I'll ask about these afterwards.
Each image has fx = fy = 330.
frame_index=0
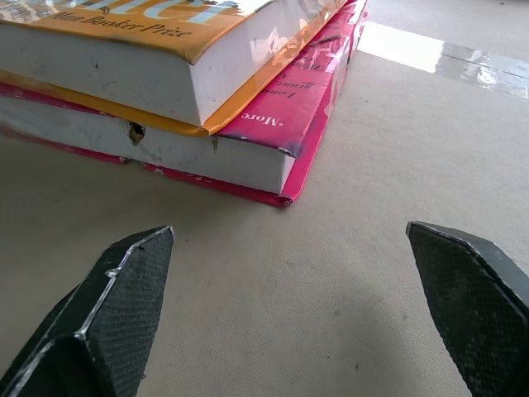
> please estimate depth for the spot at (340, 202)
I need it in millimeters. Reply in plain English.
The distance between the lens and the spot at (340, 202) is 133mm.
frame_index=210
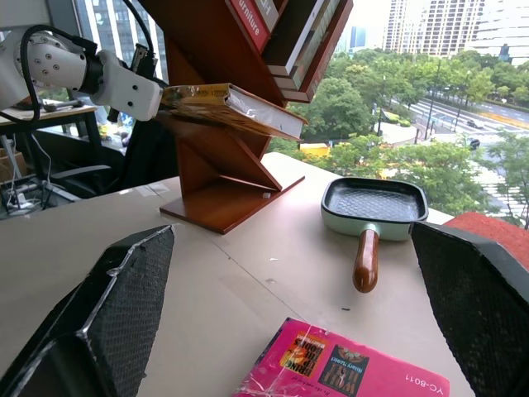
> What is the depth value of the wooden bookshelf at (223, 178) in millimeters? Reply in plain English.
In camera coordinates, the wooden bookshelf at (223, 178) has a depth of 717mm.
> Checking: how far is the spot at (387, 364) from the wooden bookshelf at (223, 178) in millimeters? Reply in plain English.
Measured point to point, the spot at (387, 364) and the wooden bookshelf at (223, 178) are 520mm apart.
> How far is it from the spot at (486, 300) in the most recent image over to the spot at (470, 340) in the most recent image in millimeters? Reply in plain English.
A string stretched from the spot at (486, 300) in the most recent image to the spot at (470, 340) in the most recent image would measure 11mm.
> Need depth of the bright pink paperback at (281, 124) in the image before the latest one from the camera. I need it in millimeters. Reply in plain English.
The depth of the bright pink paperback at (281, 124) in the image before the latest one is 119mm.
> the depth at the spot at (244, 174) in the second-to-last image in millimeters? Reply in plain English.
The estimated depth of the spot at (244, 174) in the second-to-last image from the camera is 128mm.
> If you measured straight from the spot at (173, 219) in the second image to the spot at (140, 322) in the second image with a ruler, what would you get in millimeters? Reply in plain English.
The estimated distance from the spot at (140, 322) in the second image to the spot at (173, 219) in the second image is 517mm.
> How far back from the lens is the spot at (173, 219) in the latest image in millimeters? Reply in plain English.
The estimated depth of the spot at (173, 219) in the latest image from the camera is 577mm.
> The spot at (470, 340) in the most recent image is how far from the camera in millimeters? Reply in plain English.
The spot at (470, 340) in the most recent image lies at roughly 72mm from the camera.
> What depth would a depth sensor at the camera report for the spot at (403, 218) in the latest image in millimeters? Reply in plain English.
The picture puts the spot at (403, 218) in the latest image at a depth of 507mm.
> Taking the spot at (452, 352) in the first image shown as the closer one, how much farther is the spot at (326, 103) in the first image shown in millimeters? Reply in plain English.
From the camera, the spot at (326, 103) in the first image shown is more distant than the spot at (452, 352) in the first image shown by 80mm.
